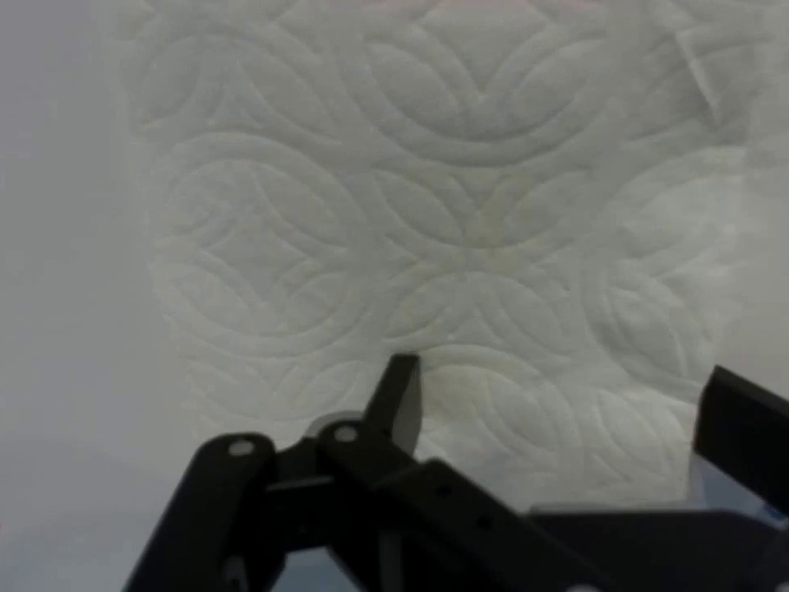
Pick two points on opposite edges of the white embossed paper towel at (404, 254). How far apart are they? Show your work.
Actual size ≈ 14.3 cm
Endpoints: (153, 254), (736, 254)
Size in the image = 736 - 153 = 583 px
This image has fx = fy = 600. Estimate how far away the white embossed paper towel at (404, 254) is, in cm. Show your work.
Distance = focal length × actual size / size in the image = 600 × 14.3 / 583 = 14.7 cm
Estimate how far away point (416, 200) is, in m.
0.14
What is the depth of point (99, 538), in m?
0.20
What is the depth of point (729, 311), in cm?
14.4
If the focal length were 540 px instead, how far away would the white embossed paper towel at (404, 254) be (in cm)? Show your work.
Distance = focal length × actual size / size in the image = 540 × 14.3 / 583 = 13.2 cm
